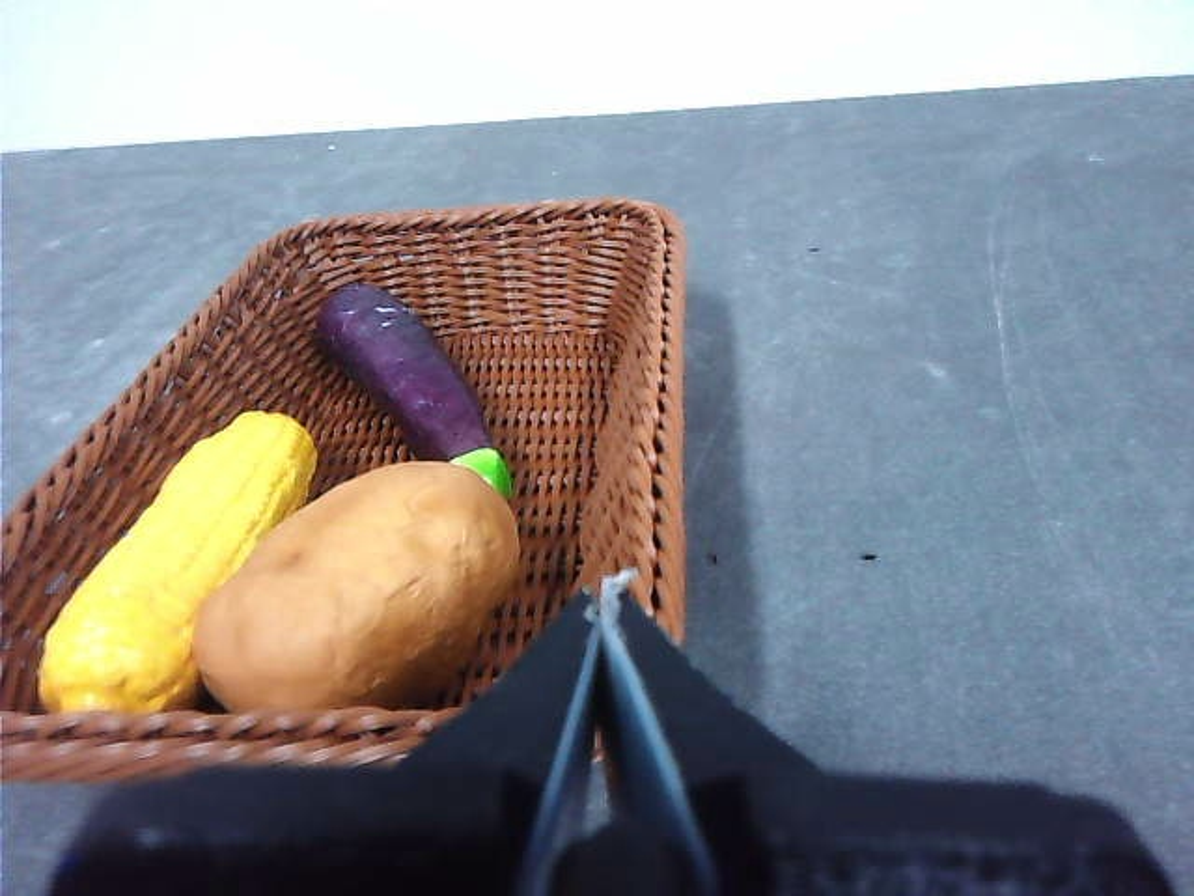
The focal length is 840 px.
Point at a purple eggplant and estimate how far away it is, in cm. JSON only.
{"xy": [402, 370], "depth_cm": 31.4}
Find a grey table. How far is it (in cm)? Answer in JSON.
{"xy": [933, 374], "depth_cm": 36.8}
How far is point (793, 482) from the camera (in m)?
0.320
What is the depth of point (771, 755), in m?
0.082
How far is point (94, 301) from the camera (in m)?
0.502
